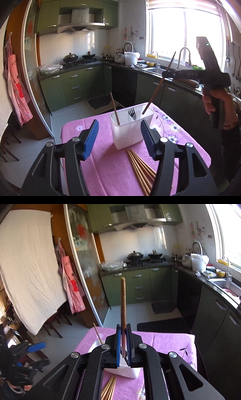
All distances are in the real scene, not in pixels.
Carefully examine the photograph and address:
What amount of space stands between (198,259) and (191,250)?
0.732m

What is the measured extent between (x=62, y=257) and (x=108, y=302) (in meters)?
1.257

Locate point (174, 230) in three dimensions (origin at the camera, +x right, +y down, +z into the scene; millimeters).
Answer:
(1205, -1627, 1481)

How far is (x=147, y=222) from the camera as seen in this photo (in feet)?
4.049

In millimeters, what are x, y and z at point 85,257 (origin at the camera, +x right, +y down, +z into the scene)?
(-519, -647, 1252)

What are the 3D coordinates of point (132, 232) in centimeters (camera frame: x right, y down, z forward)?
(24.5, -148.7, 166.8)

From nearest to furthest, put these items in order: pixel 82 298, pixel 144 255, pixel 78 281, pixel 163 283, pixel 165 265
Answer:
1. pixel 78 281
2. pixel 82 298
3. pixel 165 265
4. pixel 163 283
5. pixel 144 255

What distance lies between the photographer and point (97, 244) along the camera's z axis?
5.620ft

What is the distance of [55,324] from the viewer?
6.570 feet

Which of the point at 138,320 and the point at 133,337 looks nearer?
the point at 133,337

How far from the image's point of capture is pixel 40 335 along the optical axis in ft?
5.607

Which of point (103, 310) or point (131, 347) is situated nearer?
point (131, 347)

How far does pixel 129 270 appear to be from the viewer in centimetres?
159.6

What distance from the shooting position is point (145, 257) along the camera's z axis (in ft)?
6.236

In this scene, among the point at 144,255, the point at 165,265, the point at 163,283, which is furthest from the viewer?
the point at 144,255

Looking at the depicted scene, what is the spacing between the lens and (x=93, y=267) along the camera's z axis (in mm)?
1536

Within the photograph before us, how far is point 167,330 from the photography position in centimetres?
126.1

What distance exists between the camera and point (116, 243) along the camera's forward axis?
1.827 m

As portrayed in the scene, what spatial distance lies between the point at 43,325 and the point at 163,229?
3.486m

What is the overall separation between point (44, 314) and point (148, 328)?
4.631ft

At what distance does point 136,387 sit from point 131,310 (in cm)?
165.5

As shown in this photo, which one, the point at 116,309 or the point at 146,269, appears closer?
the point at 146,269

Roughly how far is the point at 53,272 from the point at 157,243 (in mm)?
2026
